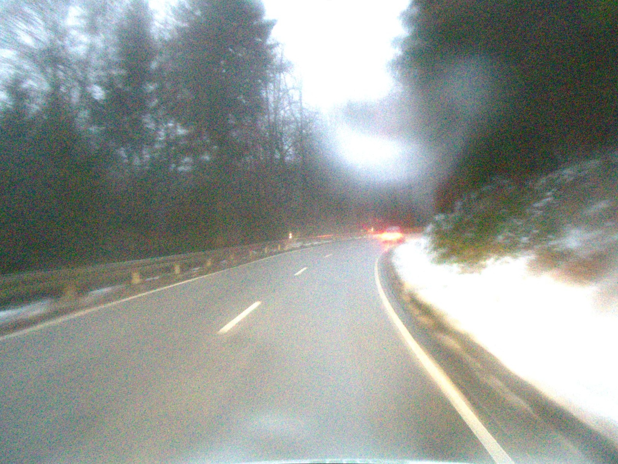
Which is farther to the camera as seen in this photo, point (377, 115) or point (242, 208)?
point (242, 208)

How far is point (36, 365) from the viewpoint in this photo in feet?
24.2

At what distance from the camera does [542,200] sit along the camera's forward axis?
1756 cm

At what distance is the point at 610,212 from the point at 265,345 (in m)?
6.81

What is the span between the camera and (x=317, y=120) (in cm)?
5911

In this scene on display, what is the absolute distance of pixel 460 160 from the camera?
32.4 meters

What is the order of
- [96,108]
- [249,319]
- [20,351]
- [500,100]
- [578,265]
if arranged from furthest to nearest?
[96,108], [500,100], [249,319], [578,265], [20,351]

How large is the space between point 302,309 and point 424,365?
17.6ft

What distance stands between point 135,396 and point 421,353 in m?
3.79

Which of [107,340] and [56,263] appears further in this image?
[56,263]

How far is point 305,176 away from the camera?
66542 mm

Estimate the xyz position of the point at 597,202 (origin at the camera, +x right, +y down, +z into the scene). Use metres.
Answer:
(6.34, -0.62, 13.52)

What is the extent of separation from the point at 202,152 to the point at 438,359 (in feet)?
94.9

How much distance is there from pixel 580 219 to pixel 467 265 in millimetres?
7471

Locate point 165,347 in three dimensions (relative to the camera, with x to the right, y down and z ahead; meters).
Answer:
(-1.98, 1.52, 8.65)

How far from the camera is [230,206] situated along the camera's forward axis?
4446 centimetres

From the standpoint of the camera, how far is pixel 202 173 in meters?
39.1

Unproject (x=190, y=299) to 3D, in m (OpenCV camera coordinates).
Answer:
(-2.75, 1.49, 14.55)

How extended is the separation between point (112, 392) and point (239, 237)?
36.1 metres

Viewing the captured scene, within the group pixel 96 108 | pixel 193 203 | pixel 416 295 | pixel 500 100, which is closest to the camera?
pixel 416 295

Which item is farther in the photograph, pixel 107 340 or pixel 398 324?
pixel 398 324

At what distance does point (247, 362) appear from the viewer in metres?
7.69

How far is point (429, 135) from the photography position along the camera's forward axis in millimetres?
40359
